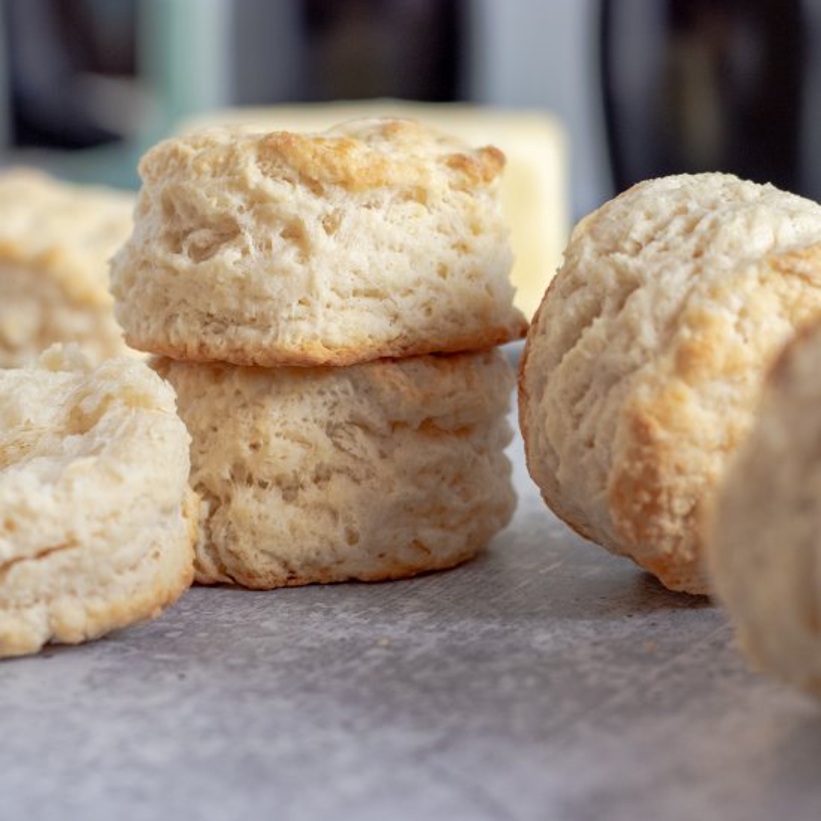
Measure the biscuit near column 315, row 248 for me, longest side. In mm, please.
62 millimetres.

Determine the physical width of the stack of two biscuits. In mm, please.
73 millimetres.

